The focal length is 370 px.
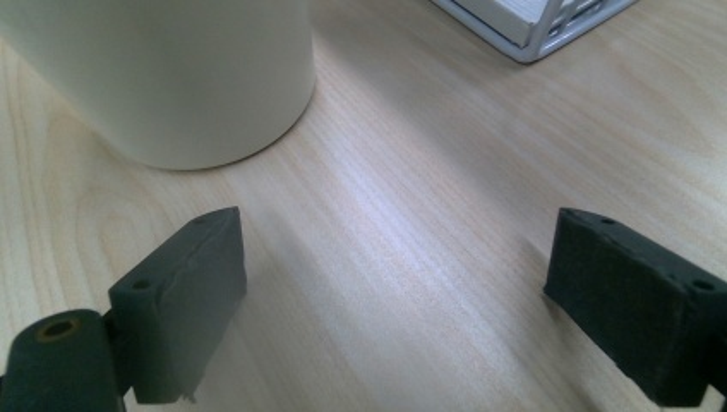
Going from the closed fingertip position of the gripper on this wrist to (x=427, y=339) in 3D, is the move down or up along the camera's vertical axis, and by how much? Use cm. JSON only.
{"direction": "down", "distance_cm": 2.9}

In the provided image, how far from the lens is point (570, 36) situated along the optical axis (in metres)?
0.149

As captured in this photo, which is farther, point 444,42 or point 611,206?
point 444,42

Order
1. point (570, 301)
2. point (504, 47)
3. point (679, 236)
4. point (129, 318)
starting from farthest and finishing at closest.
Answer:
point (504, 47)
point (679, 236)
point (570, 301)
point (129, 318)

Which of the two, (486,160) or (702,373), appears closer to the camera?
(702,373)

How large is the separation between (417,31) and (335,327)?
124mm

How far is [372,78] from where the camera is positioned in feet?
0.474

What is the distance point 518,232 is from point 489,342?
3.5cm

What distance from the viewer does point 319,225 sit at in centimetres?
11.5

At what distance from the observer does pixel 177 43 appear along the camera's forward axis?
0.286 ft

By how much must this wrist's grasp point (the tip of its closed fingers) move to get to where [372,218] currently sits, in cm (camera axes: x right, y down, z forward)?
(-0.6, -0.2, 0.4)

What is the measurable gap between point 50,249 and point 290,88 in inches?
3.49

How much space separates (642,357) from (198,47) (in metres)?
0.114

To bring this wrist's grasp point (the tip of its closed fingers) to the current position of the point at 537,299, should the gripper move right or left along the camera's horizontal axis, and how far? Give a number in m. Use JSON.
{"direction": "right", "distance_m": 0.041}

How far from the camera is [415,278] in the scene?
4.25 inches

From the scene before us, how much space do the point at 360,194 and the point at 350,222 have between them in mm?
10

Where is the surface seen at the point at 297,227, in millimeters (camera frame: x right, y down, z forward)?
(-20, 7, 115)

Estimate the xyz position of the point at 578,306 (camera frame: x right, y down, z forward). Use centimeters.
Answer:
(4.7, 2.2, 8.1)

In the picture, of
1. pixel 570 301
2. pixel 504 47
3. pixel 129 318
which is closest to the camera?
pixel 129 318

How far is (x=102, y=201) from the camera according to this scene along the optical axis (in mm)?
119

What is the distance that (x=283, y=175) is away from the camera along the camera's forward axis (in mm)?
123

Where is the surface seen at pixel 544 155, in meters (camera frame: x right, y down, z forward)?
(0.063, -0.017, 0.128)

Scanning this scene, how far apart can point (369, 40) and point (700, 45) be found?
0.451ft

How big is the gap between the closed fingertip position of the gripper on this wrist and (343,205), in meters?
0.017

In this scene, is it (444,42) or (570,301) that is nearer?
(570,301)

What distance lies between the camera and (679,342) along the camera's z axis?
6.0 centimetres

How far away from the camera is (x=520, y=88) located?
143 mm
